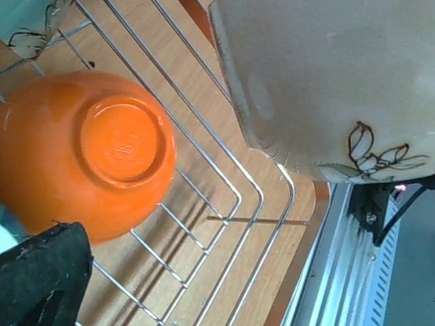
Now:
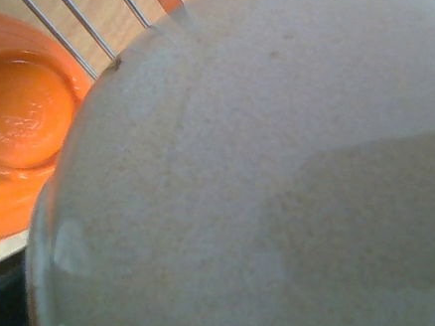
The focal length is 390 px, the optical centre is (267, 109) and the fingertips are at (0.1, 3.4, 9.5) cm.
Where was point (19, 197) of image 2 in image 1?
[121, 202]
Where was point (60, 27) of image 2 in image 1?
[150, 83]
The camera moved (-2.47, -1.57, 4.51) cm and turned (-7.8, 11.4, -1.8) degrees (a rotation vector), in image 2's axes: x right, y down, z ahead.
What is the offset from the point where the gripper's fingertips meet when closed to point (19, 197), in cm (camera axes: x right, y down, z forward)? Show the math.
Same point in image 1: (121, 202)
Lens distortion: small
Without the rotation = (121, 202) rotated by (7.8, -11.4, 1.8) degrees = (26, 148)
Parallax in y = 148 - 197 = -49 px
Pixels from centre = 148 - 109 = 39 px
Depth = (focal length * move down - pixels from centre * move ahead) / parallax = (390 * (-1.57) - 39 * 4.51) / (-49) = (-612.3 - 175.89) / (-49) = -788.19 / (-49) = 16.1 cm
Right of the camera ~ -10.4 cm
Down from the camera ~ 3.7 cm
From the fingertips = (right, down, depth) - fingertips = (-10.4, 3.7, 16.1) - (0.1, 3.4, 9.5) = (-10.5, 0.3, 6.6) cm
Between the fingers? no
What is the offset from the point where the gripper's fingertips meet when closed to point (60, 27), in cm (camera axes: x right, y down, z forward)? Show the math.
Same point in image 1: (150, 83)
Lens distortion: small
Without the rotation = (150, 83) rotated by (7.8, -11.4, 1.8) degrees = (57, 19)
Parallax in y = 19 - 27 = -8 px, too small to triangulate
Depth ~ 26.6 cm
Right of the camera ~ -14.3 cm
Down from the camera ~ -5.6 cm
From the fingertips = (right, down, depth) - fingertips = (-14.3, -5.6, 26.6) - (0.1, 3.4, 9.5) = (-14.4, -9.0, 17.1) cm
Between the fingers? no
